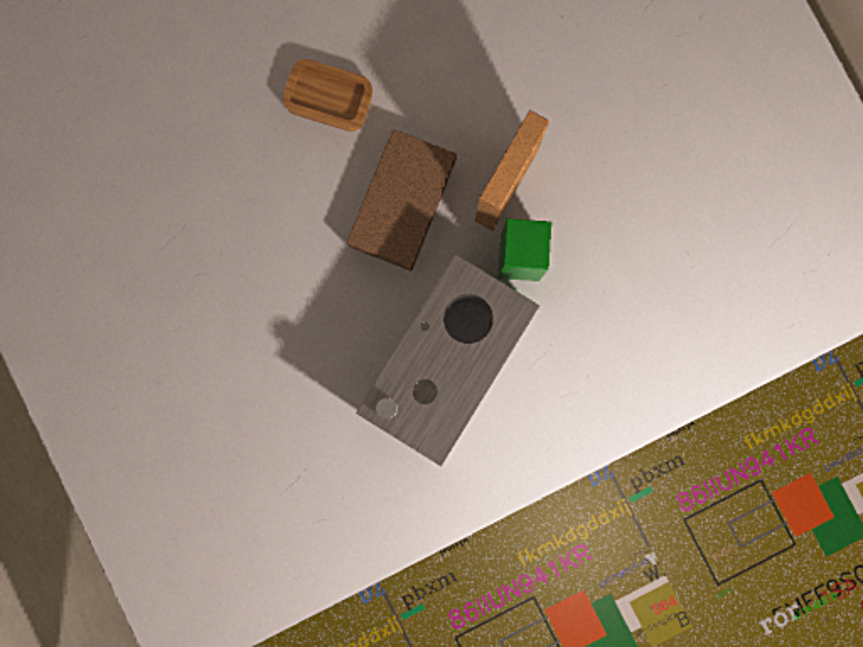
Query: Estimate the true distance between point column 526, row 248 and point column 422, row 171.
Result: 0.14 m
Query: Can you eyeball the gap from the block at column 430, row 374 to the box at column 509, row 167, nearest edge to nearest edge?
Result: 0.05 m
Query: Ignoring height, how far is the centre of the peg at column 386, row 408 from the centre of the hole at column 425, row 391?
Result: 0.04 m
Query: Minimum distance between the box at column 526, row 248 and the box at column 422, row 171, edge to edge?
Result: 0.07 m
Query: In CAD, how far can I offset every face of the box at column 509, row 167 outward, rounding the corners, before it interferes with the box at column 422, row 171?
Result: 0.04 m
